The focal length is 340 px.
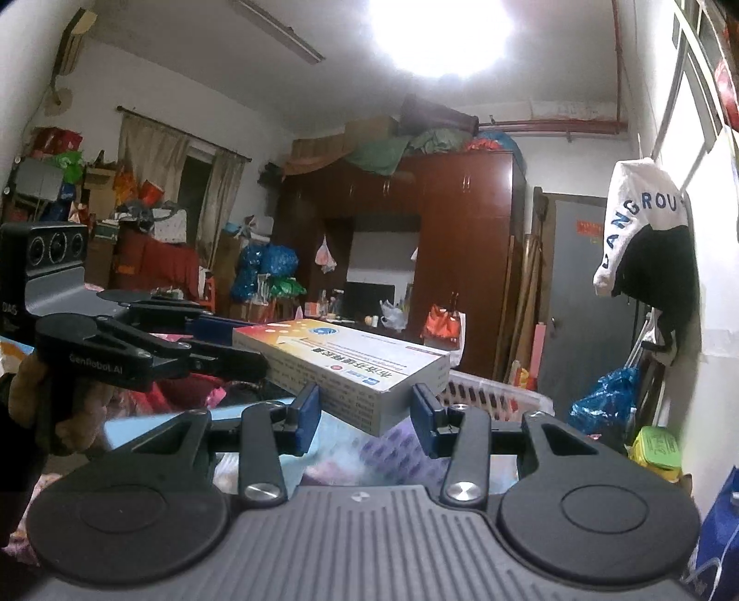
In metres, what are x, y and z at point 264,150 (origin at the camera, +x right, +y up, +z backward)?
(-1.296, 2.024, -3.952)

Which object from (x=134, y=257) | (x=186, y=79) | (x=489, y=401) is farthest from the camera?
(x=186, y=79)

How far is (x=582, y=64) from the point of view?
1.828 m

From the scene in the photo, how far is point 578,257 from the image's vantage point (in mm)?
2293

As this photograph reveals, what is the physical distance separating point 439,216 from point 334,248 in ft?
4.259

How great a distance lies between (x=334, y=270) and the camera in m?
3.625

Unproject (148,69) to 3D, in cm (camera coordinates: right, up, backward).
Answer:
(-240.3, 263.5, -252.6)

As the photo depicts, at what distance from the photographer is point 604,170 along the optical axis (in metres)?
2.323

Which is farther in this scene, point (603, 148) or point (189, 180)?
point (189, 180)

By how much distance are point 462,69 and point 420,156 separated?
0.951m

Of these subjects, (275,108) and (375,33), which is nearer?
(375,33)

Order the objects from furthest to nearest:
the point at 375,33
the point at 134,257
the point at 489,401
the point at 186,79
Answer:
1. the point at 186,79
2. the point at 134,257
3. the point at 375,33
4. the point at 489,401

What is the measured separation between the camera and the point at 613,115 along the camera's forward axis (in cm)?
211.9

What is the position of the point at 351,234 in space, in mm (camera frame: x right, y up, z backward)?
(-170, 833, -3779)

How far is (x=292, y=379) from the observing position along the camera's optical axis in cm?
15.2

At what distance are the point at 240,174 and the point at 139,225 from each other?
162.2 cm

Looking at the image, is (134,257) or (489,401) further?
(134,257)

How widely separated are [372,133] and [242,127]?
1.752 metres

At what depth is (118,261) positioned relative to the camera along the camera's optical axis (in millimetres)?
2455

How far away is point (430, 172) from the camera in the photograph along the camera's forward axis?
273.8 cm

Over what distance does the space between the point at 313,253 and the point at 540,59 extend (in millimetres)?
2828

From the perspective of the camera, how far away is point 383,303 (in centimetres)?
308.4

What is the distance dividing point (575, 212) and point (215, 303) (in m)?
3.597
